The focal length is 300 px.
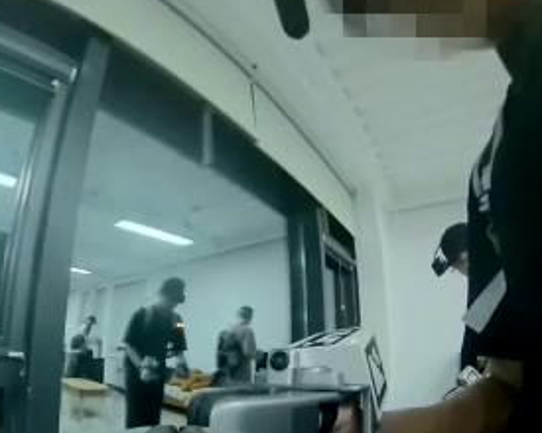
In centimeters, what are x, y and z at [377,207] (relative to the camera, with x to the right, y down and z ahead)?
(100.7, -10.0, 297.8)

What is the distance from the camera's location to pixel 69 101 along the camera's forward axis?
69.8 cm

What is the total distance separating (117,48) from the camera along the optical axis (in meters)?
0.917

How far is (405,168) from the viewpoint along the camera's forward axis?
328.0 centimetres

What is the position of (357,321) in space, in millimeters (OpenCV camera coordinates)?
(799, 891, 2620)

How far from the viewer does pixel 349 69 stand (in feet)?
7.067

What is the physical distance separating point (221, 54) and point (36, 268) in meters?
1.408

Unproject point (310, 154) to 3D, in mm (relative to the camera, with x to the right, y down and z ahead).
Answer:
(286, -443, 2257)

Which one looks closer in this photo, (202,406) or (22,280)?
(202,406)

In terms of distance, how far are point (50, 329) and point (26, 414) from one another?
0.197 m

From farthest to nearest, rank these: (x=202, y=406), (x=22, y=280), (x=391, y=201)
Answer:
(x=391, y=201) → (x=22, y=280) → (x=202, y=406)

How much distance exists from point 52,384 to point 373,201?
9.714ft

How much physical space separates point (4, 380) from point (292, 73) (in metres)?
1.954

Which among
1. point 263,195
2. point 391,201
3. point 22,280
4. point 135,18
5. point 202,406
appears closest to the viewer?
point 202,406

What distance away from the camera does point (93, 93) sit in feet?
2.520

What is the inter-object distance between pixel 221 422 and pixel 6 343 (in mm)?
600

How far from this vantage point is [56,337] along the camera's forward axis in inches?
18.99

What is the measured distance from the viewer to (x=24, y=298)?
46.8 centimetres

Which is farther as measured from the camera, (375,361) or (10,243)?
(10,243)

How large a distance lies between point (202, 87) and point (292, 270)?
4.349ft

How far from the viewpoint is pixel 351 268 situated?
109.74 inches

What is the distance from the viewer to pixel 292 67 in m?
1.761
